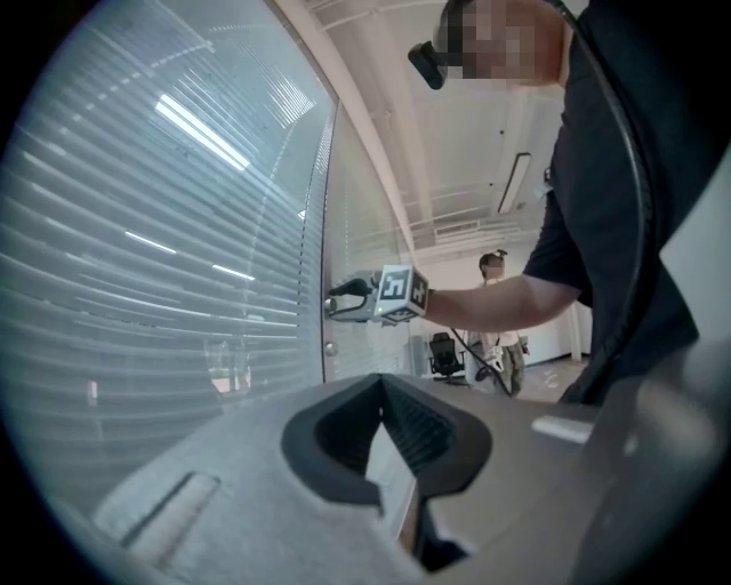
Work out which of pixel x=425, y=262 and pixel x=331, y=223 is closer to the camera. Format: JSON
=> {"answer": "pixel x=331, y=223"}
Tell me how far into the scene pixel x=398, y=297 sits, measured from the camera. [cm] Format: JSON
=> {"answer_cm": 25.2}
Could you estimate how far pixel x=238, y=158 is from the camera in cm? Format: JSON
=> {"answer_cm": 21.6}
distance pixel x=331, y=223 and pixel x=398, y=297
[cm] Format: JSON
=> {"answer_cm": 34.1}
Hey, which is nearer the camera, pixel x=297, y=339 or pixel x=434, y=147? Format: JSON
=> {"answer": "pixel x=297, y=339"}
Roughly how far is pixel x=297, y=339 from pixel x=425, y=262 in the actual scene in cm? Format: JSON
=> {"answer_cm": 365.3}
